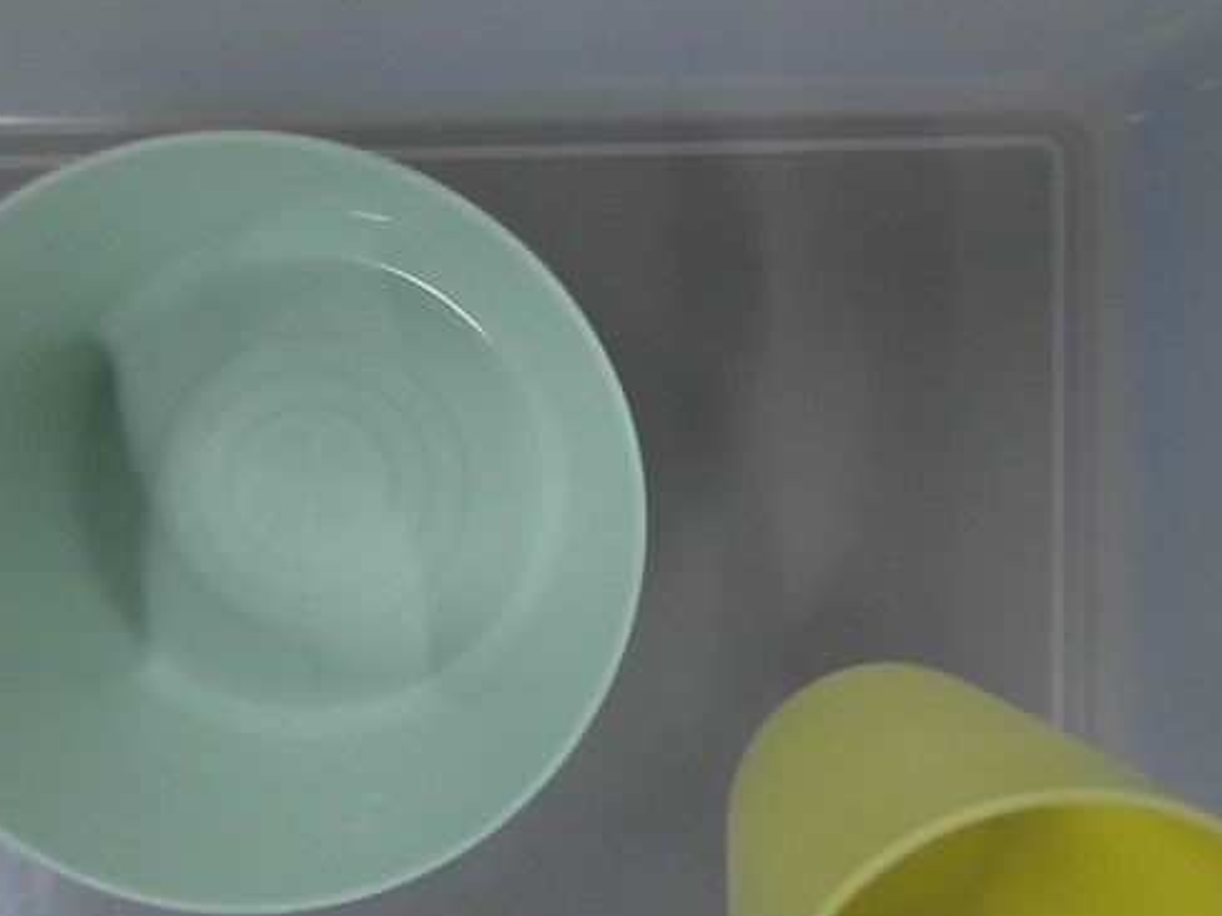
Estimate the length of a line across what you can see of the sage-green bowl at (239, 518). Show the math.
Actual size ≈ 11.7 cm
Edge pixels: (253, 134), (253, 912)
Size in the image = 912 − 134 = 778 px
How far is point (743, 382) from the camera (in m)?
0.223
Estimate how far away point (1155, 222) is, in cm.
22.8
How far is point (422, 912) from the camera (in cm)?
22.6
